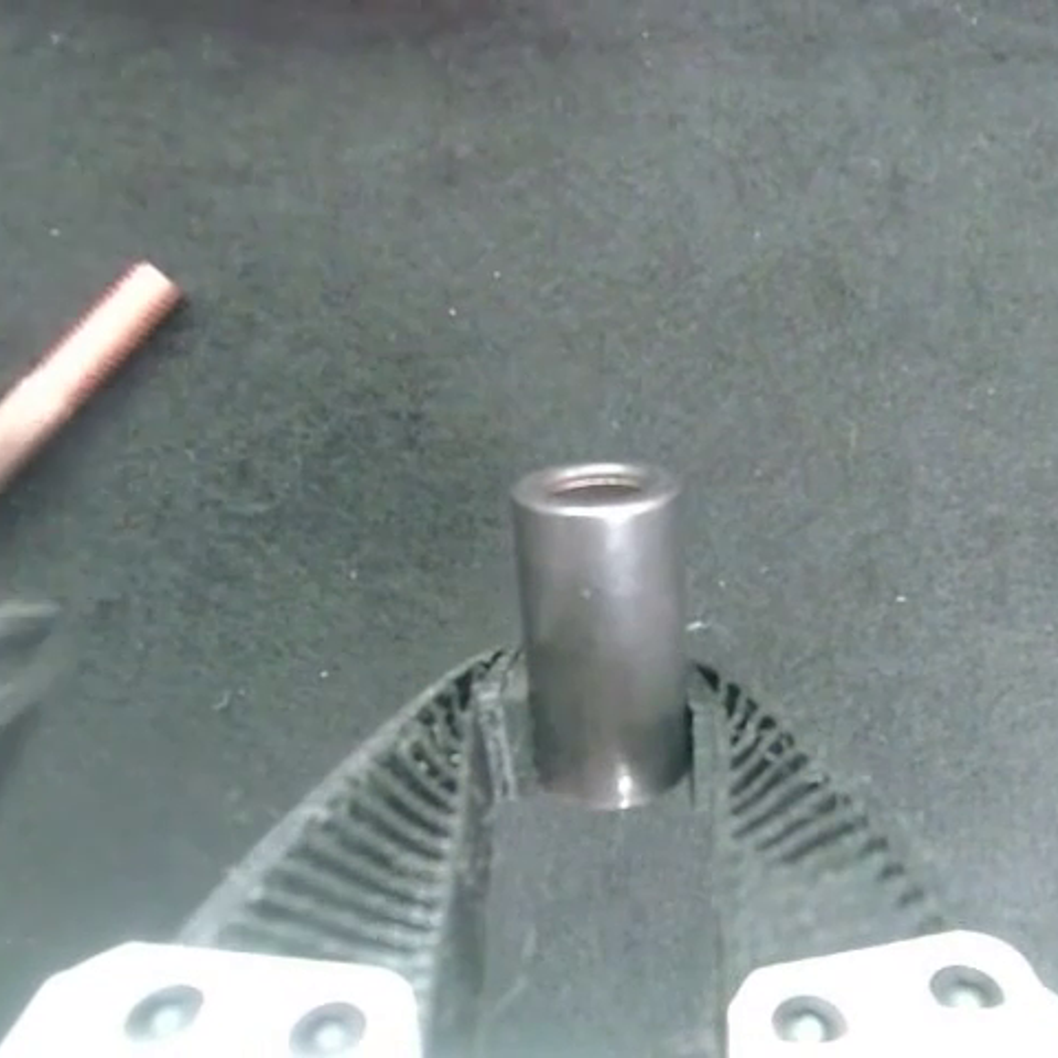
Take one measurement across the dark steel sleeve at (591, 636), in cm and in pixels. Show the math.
Actual size ≈ 1.8 cm
Opposite edges: (525, 640), (682, 632)
Size in the image = √((682 - 525)² + (640 - 632)²) = 157 px
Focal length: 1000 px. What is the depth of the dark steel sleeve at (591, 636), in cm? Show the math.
Distance from the camera = focal length · actual size / size in the image = 1000 · 1.8 / 157 = 11.5 cm
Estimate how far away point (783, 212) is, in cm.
18.7
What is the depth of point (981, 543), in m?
0.18
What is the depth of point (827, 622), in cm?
18.5
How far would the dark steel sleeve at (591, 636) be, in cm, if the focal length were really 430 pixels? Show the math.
Distance from the camera = focal length · actual size / size in the image = 430 · 1.8 / 157 = 4.9 cm
